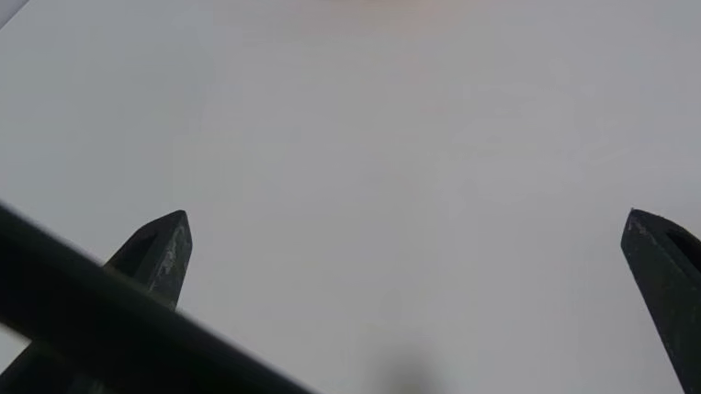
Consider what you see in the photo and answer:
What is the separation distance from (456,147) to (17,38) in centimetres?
29.9

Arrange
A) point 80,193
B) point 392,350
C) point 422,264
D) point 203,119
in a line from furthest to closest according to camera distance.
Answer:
point 203,119
point 80,193
point 422,264
point 392,350

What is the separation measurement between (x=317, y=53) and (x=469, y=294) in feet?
0.665

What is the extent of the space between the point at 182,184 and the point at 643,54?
27.8 centimetres

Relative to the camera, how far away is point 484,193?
0.266 m

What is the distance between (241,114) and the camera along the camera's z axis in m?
0.319

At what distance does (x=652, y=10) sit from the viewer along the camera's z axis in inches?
15.89

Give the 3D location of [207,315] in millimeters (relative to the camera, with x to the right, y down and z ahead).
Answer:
(-53, 44, 217)

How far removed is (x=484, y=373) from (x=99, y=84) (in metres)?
0.272

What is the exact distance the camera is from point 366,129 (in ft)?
1.004

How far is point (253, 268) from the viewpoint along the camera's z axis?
23.5 cm

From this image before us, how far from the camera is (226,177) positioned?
0.279 m

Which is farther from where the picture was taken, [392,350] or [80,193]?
[80,193]

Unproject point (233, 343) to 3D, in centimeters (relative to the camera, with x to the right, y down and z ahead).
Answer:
(-4.1, 5.2, 20.7)

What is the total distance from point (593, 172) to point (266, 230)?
0.152m

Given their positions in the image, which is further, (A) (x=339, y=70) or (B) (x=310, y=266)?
(A) (x=339, y=70)

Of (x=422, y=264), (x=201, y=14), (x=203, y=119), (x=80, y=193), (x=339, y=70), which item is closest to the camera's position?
(x=422, y=264)

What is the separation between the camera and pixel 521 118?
0.309 meters

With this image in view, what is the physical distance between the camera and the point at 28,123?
1.046 feet

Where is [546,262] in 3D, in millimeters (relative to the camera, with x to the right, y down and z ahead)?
(78, 26, 233)

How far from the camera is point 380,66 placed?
355 mm

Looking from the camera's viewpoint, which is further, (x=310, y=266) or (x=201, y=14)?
(x=201, y=14)

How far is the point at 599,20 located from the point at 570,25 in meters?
0.021
